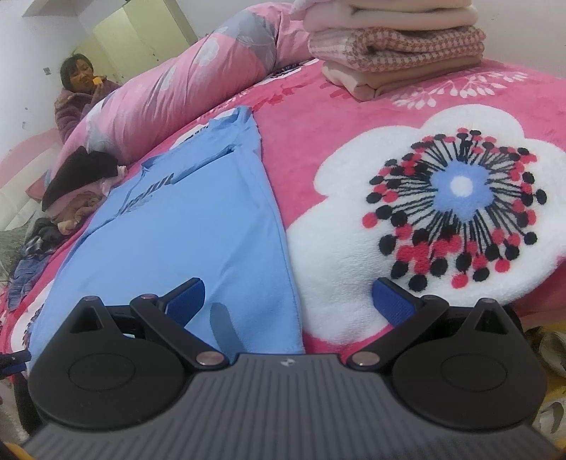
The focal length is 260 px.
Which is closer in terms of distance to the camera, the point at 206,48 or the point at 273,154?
the point at 273,154

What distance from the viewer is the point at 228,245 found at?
184 millimetres

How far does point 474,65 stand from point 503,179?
27.5 centimetres

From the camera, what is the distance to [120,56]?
5.423ft

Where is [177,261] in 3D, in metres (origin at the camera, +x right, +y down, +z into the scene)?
(-0.096, 0.035, 0.214)

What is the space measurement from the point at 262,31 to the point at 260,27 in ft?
0.05

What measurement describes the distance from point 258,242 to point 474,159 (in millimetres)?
156

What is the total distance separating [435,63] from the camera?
264mm

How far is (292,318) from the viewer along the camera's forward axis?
12.9cm

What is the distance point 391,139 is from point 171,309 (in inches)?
7.98

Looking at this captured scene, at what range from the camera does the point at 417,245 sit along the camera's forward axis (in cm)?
12.9

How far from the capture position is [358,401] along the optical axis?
4.2cm

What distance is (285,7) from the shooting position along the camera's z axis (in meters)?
0.66

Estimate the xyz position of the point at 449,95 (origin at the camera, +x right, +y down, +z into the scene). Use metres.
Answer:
(0.174, -0.136, 0.223)

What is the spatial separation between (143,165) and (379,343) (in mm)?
670

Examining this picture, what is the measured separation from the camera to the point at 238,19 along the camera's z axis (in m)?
0.64

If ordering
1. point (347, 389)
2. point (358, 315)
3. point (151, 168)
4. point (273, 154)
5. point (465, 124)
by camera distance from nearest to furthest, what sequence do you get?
point (347, 389) < point (358, 315) < point (465, 124) < point (273, 154) < point (151, 168)

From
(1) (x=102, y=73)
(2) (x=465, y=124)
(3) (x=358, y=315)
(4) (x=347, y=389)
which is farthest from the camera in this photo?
(1) (x=102, y=73)

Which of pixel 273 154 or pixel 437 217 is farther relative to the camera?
pixel 273 154

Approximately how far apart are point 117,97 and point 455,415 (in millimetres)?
986

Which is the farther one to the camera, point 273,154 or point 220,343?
point 273,154

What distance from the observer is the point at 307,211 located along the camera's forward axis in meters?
0.18

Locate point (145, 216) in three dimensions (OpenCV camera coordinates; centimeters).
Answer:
(-19.5, -0.6, 32.6)
